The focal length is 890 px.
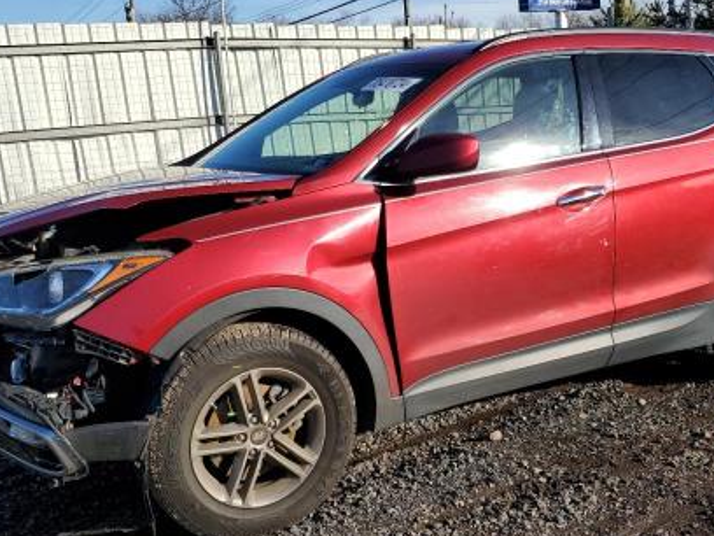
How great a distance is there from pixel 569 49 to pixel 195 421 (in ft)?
8.09

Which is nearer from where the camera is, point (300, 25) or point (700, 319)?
point (700, 319)

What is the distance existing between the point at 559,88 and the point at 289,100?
1.58 m

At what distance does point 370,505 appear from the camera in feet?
11.9

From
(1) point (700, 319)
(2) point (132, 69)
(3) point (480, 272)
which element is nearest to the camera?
(3) point (480, 272)

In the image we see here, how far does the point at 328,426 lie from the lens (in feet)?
11.4

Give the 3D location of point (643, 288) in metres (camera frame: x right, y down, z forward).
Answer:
(1.39, 0.10, 4.23)

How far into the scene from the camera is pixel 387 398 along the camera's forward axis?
11.9 feet

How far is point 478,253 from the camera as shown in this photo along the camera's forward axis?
12.3 ft

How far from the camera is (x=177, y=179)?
12.7ft

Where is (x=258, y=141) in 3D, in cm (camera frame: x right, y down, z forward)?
(-51, -65, 462)

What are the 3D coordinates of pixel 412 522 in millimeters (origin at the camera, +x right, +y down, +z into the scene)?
(217, 1004, 3449)

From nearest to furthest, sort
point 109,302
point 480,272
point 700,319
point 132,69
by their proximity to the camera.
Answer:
1. point 109,302
2. point 480,272
3. point 700,319
4. point 132,69

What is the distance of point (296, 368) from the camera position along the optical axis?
339 cm

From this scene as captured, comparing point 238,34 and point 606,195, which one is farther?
point 238,34

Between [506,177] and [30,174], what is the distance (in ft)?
35.4

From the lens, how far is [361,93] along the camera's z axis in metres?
4.36

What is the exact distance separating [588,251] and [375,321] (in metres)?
1.12

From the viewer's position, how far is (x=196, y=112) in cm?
1423

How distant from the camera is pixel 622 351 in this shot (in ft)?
14.0

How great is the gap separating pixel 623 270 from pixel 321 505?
1.79 meters

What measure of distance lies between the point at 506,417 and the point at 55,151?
10421 millimetres

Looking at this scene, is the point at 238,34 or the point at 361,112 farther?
the point at 238,34
